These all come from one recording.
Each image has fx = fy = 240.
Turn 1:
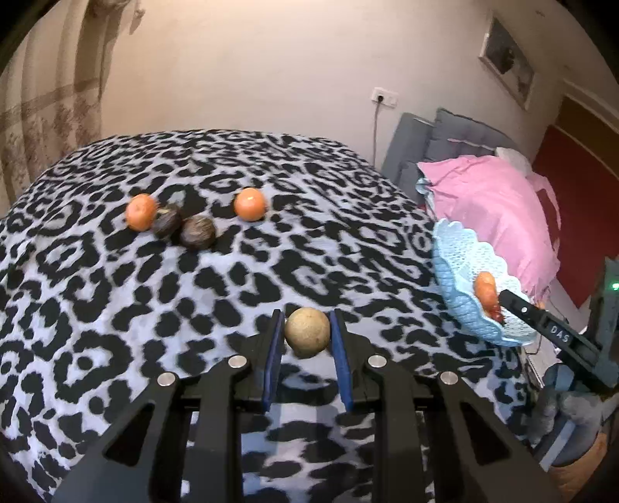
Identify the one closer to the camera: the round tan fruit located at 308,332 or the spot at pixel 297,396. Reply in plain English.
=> Closer: the round tan fruit located at 308,332
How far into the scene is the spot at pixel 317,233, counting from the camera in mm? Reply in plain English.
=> It's roughly 291 mm from the lens.
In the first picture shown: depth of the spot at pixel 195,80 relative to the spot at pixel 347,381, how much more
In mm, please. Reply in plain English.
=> Just about 725 mm.
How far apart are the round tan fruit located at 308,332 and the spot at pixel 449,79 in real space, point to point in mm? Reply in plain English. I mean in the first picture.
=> Close to 1868 mm.
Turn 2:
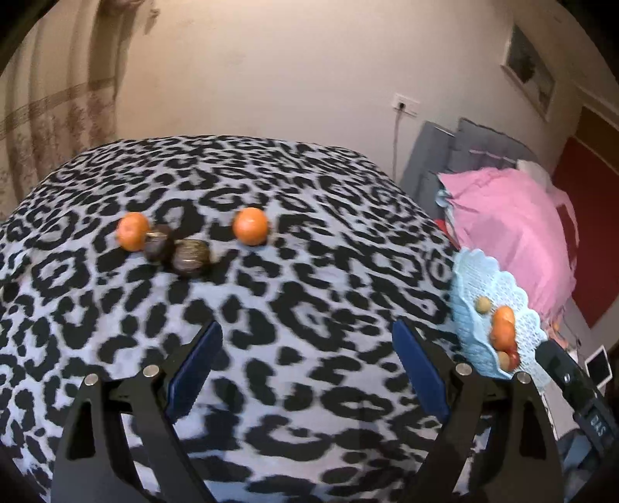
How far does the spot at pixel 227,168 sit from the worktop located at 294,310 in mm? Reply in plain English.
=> Somewhere around 267 mm.
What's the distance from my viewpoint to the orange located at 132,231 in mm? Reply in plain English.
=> Roughly 187 mm.
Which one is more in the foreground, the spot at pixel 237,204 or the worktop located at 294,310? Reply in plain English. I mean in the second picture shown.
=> The worktop located at 294,310.
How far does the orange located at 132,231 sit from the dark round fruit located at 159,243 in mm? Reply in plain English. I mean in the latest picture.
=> 38 mm
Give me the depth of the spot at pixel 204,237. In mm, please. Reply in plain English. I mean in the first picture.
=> Around 219 mm.
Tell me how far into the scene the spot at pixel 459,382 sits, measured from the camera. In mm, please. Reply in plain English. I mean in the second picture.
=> It's about 62 mm away.
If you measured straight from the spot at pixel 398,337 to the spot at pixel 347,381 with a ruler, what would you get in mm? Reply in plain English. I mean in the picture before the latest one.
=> I'd say 162 mm.
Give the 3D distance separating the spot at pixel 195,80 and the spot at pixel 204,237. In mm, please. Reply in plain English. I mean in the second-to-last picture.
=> Somewhere around 1074 mm.
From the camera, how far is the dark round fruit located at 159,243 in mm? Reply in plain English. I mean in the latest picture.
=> It's 187 mm away.
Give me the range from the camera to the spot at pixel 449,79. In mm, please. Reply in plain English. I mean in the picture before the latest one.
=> Depth: 1084 mm.
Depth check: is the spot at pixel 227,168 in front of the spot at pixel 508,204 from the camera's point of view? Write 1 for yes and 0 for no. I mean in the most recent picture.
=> 1
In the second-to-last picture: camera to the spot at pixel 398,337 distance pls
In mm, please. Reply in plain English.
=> It's about 212 mm away.
